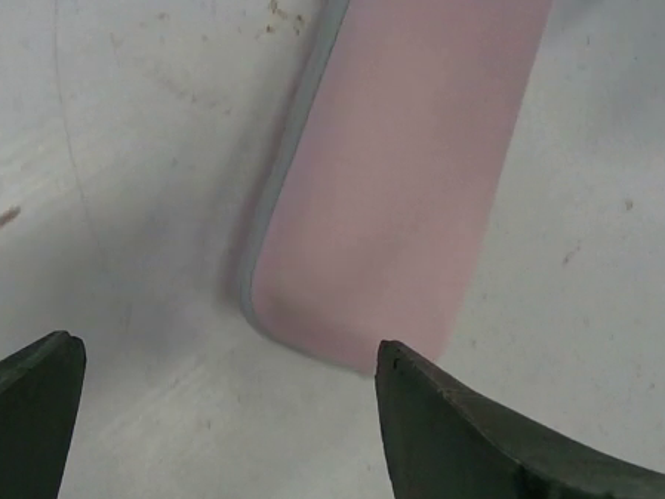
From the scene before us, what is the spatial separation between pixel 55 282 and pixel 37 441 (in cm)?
10.8

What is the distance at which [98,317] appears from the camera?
0.707 feet

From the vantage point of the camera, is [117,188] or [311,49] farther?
[311,49]

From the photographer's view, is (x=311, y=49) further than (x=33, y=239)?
Yes

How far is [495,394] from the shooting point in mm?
289

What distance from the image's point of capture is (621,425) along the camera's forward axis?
0.32 metres

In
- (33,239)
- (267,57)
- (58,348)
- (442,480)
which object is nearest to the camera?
(442,480)

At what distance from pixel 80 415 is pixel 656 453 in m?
0.28

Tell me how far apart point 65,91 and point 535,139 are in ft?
0.65

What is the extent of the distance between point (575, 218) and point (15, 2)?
0.25 metres

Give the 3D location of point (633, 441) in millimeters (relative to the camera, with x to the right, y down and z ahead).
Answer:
(144, 93, 325)

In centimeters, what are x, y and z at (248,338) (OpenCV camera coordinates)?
(-3.2, 3.4, 24.0)

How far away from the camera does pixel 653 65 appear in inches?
12.82

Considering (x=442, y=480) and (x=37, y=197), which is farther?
(x=37, y=197)

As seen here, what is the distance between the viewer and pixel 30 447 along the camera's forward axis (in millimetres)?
109

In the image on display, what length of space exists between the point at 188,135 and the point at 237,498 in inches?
5.42

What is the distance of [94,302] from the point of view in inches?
8.45

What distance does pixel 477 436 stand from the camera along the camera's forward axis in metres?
0.09

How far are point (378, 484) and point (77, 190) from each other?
0.17 m

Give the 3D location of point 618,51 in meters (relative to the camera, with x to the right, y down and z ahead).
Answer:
(0.130, -0.091, 0.316)

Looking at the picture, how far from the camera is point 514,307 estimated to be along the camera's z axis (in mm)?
293

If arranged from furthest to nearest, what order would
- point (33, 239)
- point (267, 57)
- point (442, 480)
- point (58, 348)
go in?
point (267, 57)
point (33, 239)
point (58, 348)
point (442, 480)

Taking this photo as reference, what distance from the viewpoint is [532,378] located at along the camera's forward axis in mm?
298
